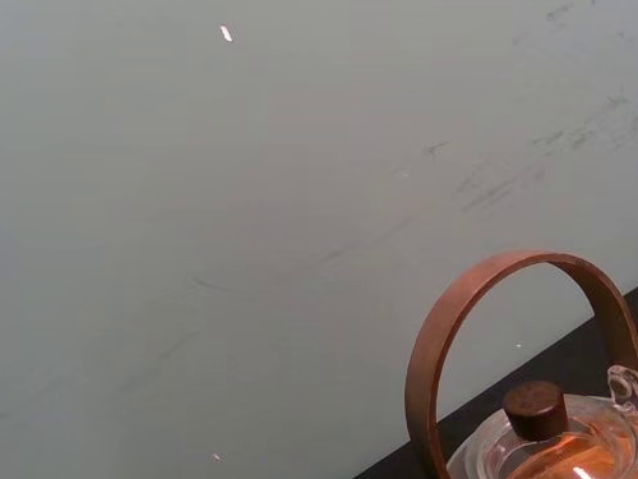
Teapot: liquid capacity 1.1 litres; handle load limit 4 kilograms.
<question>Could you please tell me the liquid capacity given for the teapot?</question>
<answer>The teapot's liquid capacity is given as 1.1 litres.</answer>
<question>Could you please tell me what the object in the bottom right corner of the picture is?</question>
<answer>A glass teapot</answer>
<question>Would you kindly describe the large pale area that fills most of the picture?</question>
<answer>It is a plain, pale grey surface with dark scuff marks on it.</answer>
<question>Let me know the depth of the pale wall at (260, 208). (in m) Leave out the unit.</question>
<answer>0.396</answer>
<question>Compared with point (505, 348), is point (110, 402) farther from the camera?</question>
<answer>No.</answer>
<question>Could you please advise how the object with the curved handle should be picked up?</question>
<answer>Gently, by its arched handle, kept upright</answer>
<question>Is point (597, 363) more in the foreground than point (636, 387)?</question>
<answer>No.</answer>
